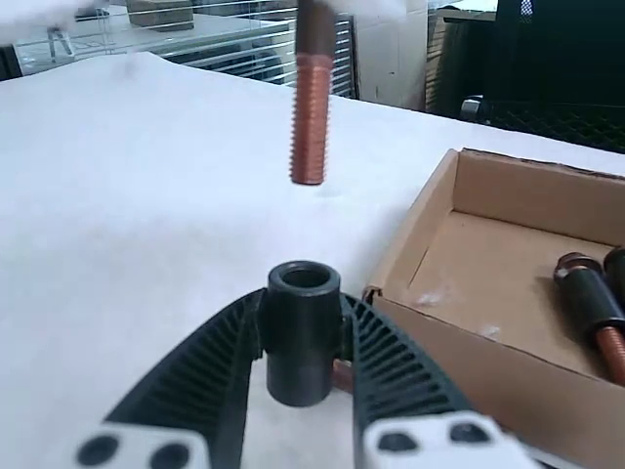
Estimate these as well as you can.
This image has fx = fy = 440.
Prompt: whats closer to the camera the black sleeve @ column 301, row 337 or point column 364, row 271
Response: Looks like the black sleeve @ column 301, row 337.

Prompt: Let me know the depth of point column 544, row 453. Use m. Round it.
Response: Estimated at 0.15 m.

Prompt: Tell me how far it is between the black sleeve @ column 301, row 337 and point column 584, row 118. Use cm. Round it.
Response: Looks like 68 cm.

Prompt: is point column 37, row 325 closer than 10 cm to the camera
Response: no

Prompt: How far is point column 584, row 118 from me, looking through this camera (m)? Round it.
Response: Around 0.64 m.

